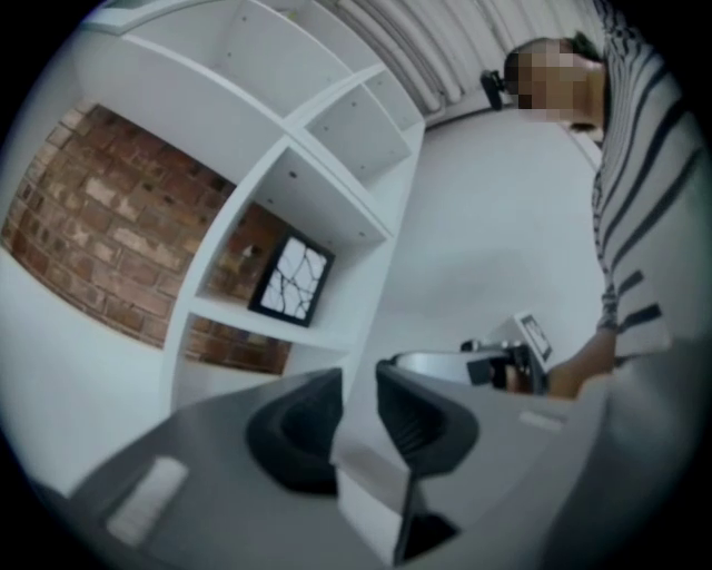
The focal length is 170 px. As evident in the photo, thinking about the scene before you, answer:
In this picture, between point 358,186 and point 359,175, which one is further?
point 359,175

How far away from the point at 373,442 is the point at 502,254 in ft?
2.644

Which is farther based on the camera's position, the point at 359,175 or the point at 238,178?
the point at 359,175

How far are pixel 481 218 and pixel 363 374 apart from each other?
79.2cm

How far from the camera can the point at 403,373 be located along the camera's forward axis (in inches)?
3.42

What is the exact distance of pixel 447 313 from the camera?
52.8 centimetres

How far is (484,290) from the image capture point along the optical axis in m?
0.468

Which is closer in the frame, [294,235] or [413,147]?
[294,235]

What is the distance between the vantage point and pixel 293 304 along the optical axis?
0.900ft

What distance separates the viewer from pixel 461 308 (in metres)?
0.502

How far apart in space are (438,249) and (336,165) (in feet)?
1.780

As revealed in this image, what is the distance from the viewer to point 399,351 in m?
0.589

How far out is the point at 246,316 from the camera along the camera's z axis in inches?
7.05

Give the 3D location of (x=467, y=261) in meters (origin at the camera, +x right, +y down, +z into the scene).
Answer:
(0.396, -0.092, 0.540)

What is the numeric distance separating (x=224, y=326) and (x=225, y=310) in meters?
0.312

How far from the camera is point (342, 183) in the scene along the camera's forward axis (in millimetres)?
254

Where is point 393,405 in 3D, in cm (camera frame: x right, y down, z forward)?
(1.9, 6.6, 8.0)

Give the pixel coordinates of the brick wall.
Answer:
(100, 239)
